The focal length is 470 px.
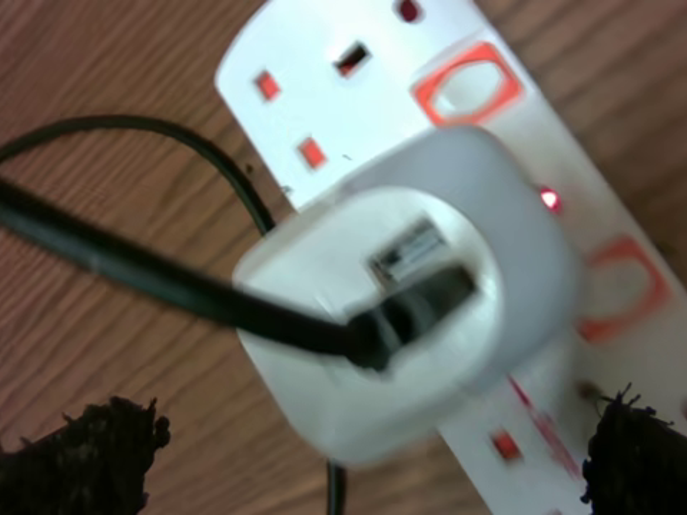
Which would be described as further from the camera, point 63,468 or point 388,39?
point 388,39

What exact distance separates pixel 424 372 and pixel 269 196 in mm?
95

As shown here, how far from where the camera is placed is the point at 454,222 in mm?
73

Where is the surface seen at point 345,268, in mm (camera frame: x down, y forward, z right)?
(2, 83, 1)

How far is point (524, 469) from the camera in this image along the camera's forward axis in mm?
107

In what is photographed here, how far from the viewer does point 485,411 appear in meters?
0.109

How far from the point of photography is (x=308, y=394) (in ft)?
0.318

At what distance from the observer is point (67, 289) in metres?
0.202

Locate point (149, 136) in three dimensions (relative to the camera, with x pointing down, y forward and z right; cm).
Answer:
(-4.5, 17.5, -7.1)

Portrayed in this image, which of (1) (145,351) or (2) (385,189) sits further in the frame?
(1) (145,351)

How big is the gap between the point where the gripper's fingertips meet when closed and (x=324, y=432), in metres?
0.011

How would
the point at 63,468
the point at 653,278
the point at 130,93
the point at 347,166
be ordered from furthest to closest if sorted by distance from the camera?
the point at 130,93 → the point at 347,166 → the point at 653,278 → the point at 63,468

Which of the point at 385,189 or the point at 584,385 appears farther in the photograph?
the point at 584,385

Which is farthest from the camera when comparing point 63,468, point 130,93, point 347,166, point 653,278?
point 130,93

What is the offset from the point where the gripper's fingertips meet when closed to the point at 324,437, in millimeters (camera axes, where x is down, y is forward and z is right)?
(3, 2, -10)

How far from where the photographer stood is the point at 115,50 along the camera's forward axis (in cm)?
17.7

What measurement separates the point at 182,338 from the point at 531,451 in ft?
0.423

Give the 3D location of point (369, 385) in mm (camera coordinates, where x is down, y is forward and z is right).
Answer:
(24, 88, 5)

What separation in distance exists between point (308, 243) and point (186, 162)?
102 millimetres

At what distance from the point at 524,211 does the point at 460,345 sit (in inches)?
0.95

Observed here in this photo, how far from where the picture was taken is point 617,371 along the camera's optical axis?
0.317ft

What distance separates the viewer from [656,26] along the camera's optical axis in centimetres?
10.6

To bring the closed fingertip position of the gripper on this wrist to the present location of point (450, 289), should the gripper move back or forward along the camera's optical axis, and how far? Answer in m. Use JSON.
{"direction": "back", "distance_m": 0.026}

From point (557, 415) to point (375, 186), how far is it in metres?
0.069

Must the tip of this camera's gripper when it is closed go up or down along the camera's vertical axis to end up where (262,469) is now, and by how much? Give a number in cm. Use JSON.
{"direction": "down", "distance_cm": 4.3}

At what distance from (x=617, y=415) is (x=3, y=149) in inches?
9.50

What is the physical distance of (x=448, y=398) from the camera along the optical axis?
0.080 meters
